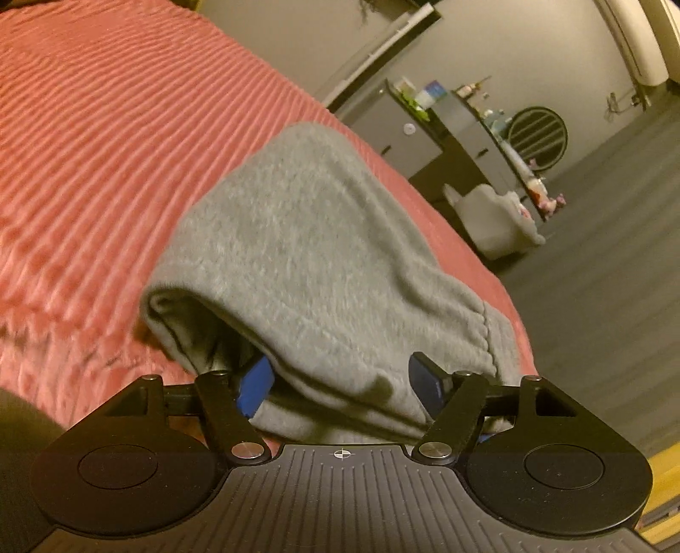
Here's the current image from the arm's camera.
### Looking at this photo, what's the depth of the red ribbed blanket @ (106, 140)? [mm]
Approximately 177 millimeters.

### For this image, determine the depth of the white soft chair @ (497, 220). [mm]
Approximately 1347 millimeters.

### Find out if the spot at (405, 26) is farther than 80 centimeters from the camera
Yes.

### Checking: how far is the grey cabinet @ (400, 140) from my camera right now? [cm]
Approximately 137.8 centimeters.

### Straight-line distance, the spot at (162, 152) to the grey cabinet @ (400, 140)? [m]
Approximately 1.359 meters.

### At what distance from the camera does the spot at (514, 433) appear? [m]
Approximately 0.062 meters.

